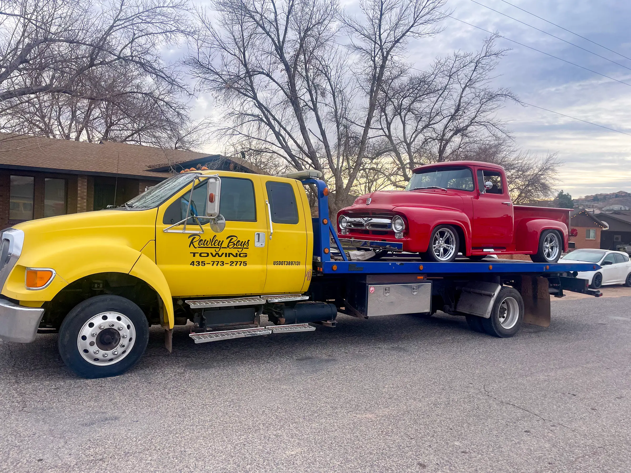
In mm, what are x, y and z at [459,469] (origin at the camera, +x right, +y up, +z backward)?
(1025, -1663, -3516)

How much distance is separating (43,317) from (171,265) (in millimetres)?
1434

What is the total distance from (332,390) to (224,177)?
2845mm

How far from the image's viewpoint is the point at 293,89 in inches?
874

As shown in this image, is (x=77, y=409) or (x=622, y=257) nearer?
(x=77, y=409)

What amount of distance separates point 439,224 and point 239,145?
15518mm

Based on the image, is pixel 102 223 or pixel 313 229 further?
pixel 313 229

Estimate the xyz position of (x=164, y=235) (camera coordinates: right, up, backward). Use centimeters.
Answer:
(-171, 1, -557)

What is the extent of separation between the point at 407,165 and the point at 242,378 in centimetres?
2097

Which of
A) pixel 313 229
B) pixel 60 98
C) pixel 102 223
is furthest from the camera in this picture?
pixel 60 98

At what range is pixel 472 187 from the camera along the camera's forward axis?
27.1ft

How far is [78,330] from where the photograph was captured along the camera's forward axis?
4973 mm

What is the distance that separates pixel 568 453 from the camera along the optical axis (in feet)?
12.7

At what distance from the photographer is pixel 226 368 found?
5.83 meters

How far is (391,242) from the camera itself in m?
7.31

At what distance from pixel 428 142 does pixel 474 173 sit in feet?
59.3

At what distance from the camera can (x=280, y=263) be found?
636 centimetres

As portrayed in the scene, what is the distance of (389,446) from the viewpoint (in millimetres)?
3854

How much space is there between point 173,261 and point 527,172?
101 feet

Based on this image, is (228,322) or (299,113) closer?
(228,322)

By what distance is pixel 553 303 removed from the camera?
13.4 m

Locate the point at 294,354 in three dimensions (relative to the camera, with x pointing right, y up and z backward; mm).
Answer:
(-276, -1572, -6598)

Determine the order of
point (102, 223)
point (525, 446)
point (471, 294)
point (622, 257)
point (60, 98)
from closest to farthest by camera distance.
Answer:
1. point (525, 446)
2. point (102, 223)
3. point (471, 294)
4. point (60, 98)
5. point (622, 257)
